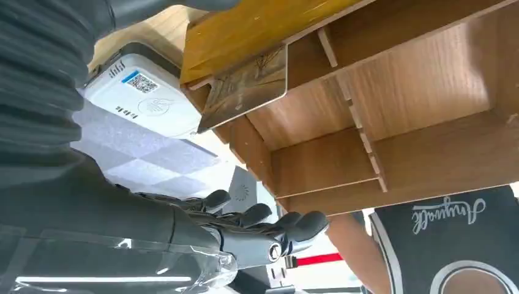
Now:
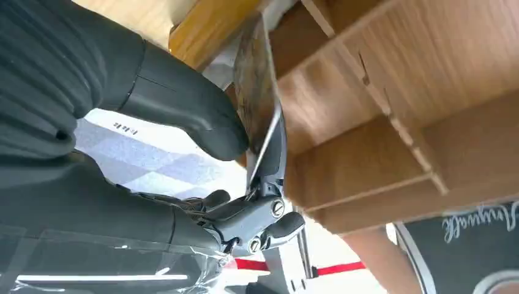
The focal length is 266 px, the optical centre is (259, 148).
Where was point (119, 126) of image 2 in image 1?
[120, 110]
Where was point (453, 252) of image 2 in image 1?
[419, 243]
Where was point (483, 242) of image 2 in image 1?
[446, 234]
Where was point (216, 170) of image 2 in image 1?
[203, 160]
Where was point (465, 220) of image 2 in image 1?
[432, 214]
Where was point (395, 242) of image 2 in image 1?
[369, 234]
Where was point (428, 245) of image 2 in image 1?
[398, 236]
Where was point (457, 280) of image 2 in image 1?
[421, 268]
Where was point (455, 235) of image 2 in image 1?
[422, 227]
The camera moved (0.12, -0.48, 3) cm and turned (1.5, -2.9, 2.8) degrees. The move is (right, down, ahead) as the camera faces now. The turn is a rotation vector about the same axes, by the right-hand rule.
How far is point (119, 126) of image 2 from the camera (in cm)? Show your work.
Same point in image 1: (120, 110)
Lens distortion: small
With the camera's turn undone = (120, 110) rotated by (-1.5, 2.9, -2.8) degrees = (136, 124)
Parallax in x = 136 - 119 = 17 px
Pixels from centre = 136 - 259 = -123 px
Depth = (focal length * move right - pixels from centre * move ahead) / parallax = (266 * 0.12 - (-123) * 3) / 17 = (31.92 - (-369)) / 17 = 400.92 / 17 = 23.6 cm
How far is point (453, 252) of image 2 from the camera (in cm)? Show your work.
Same point in image 1: (419, 243)
Lens distortion: small
With the camera's turn undone = (419, 243) rotated by (-1.5, 2.9, -2.8) degrees = (444, 246)
Parallax in x = 444 - 453 = -9 px, too small to triangulate
Depth ~ 61.4 cm
